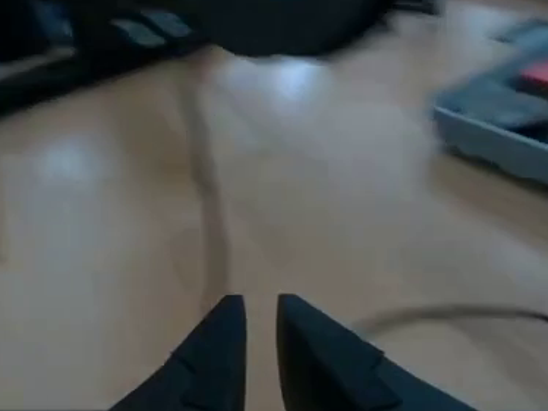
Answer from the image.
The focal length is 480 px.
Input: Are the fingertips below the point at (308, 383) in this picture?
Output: no
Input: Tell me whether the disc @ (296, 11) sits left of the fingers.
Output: no
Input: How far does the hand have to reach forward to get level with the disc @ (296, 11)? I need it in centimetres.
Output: 5.6 cm
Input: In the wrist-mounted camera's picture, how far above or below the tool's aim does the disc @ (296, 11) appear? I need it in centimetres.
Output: up: 6.7 cm
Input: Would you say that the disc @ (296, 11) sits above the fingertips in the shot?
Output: yes
